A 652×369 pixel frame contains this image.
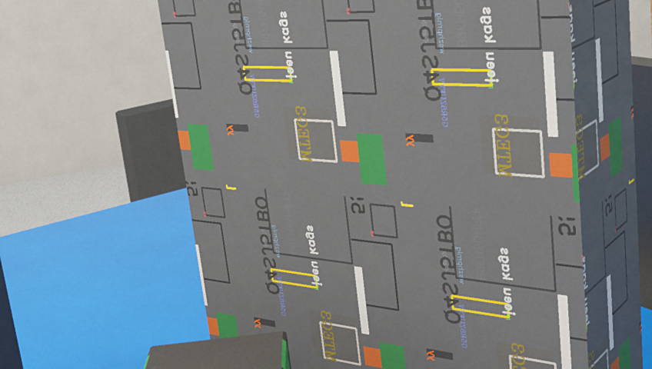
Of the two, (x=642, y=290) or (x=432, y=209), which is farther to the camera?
(x=642, y=290)

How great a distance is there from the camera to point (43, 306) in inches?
31.80

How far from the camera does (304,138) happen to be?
0.458 metres

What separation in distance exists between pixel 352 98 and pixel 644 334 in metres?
0.301

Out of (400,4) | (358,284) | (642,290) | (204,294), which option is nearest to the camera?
(400,4)

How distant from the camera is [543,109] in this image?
0.392 meters

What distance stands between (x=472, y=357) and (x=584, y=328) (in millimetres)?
52

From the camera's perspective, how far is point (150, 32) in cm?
381.5

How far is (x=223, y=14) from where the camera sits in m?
0.463

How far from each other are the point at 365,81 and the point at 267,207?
0.080 metres

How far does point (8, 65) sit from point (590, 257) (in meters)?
3.558

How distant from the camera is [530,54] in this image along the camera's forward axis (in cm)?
38.8

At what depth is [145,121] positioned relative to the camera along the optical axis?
195.4cm

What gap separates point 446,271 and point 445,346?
33 millimetres

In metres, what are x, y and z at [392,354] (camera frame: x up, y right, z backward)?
(-0.071, 0.028, -0.465)

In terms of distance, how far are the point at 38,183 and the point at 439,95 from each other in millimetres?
3536

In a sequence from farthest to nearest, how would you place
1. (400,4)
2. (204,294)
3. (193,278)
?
(193,278) → (204,294) → (400,4)

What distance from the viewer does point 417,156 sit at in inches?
16.86

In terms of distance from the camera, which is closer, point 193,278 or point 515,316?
point 515,316

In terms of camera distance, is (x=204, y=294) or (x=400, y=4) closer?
(x=400, y=4)

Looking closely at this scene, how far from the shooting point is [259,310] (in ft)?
1.648

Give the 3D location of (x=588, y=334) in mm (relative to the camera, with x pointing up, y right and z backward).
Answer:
(-55, 96, -410)

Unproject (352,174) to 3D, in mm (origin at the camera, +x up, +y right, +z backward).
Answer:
(4, 11, -449)
